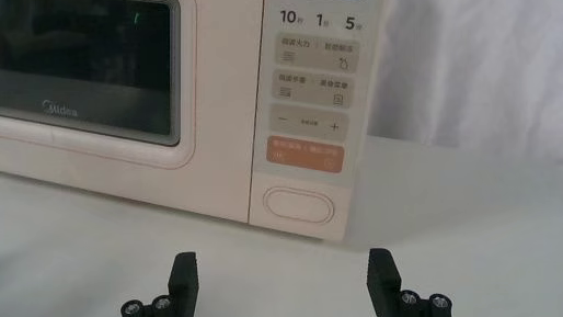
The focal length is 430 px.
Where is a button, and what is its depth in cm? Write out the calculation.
Position in the image: (305, 205)
Opposite edges: (264, 198), (333, 211)
Apparent size = √((333 − 264)² + (211 − 198)²) = 70 px
True size ≈ 5.7 cm
Distance from the camera = focal length × true size ÷ apparent size = 430 × 5.7 ÷ 70 = 35.0 cm
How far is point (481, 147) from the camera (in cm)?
65.5
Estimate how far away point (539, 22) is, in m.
0.581
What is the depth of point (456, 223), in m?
0.417
